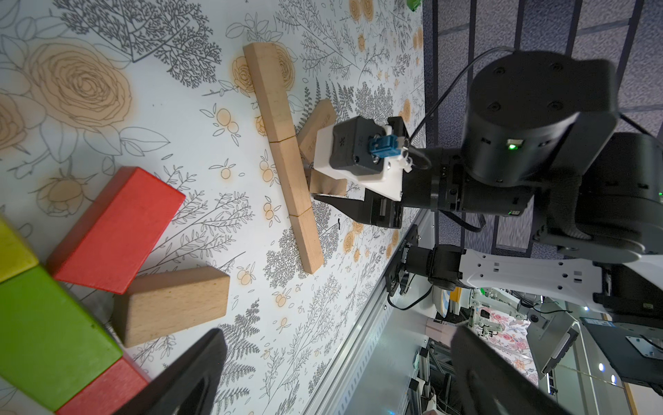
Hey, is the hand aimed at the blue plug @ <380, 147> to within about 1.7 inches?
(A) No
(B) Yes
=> A
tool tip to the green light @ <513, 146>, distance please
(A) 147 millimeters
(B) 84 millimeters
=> A
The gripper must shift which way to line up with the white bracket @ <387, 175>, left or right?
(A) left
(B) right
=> B
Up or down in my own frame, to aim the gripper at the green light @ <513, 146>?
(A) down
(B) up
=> B
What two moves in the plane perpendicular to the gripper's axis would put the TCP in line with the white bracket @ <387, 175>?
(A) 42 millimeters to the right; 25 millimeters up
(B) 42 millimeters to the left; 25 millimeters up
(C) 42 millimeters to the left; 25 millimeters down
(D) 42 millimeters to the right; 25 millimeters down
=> A
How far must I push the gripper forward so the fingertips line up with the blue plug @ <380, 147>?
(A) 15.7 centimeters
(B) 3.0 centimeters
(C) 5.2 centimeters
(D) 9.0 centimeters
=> D
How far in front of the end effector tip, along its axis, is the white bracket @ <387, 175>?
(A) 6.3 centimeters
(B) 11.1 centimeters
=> B
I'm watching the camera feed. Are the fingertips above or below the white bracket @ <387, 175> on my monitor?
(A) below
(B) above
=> A
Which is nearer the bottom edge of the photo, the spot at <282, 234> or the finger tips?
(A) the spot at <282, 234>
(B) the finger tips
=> B
